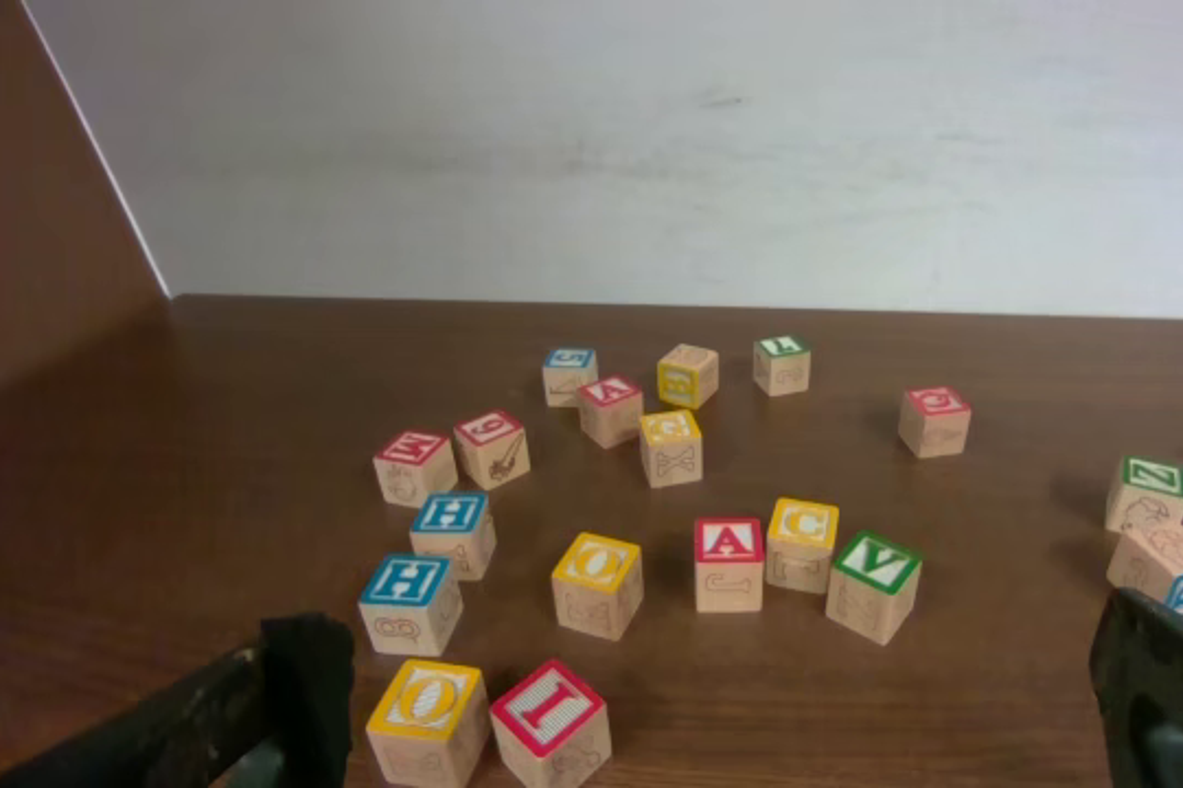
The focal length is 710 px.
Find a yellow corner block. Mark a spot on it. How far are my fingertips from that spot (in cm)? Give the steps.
Where the fingertips would meet: at (692, 647), depth ≈ 9.5 cm
Yellow corner block: at (428, 692), depth ≈ 25.4 cm
Ahead = object depth - fingertip depth = 25.4 - 9.5 = 15.9 cm
Right of the fingertips ≈ -9.6 cm
Down from the fingertips ≈ 7.3 cm
Straight-line distance = sqrt(ahead^2 + right^2 + down^2) = sqrt(15.9^2 + (-9.6)^2 + 7.3^2) = 20.0 cm
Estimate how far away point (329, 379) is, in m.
0.523
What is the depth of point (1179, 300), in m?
0.590
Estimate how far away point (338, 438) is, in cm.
45.3
